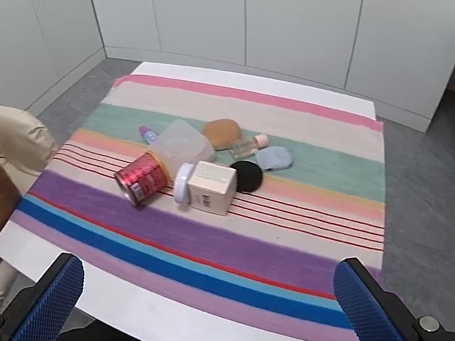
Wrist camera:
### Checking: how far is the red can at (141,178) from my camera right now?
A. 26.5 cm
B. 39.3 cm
B

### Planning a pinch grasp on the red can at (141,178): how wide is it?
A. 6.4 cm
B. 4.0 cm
A

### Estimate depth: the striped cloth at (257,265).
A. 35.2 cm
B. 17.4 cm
A

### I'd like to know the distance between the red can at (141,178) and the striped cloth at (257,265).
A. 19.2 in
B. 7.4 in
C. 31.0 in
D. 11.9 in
B

